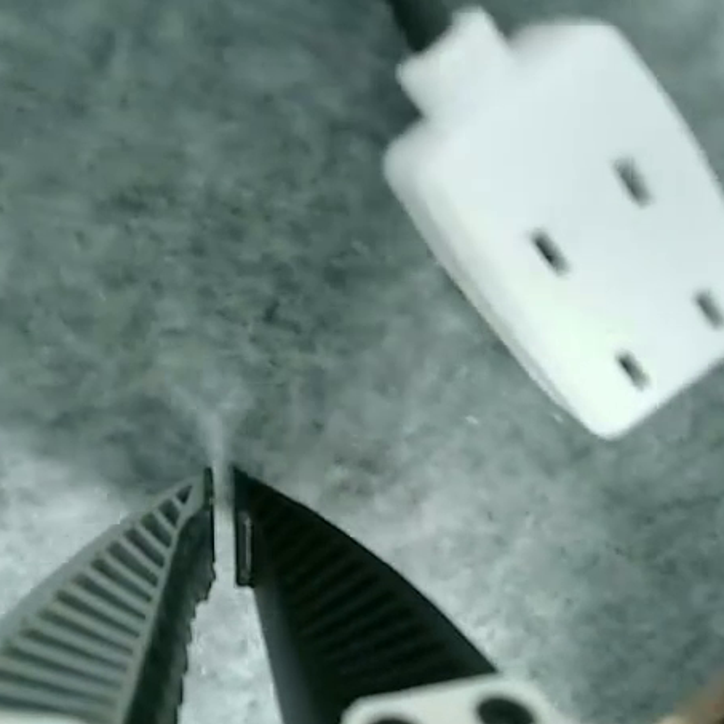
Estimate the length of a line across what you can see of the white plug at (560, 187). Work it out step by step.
Physical size ≈ 5.2 cm
Endpoints: (447, 32), (699, 377)
Size in the image = √((699 − 447)² + (377 − 32)²) = 427 px
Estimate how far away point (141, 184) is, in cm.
8.7
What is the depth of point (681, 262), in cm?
8.4
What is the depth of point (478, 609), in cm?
13.1
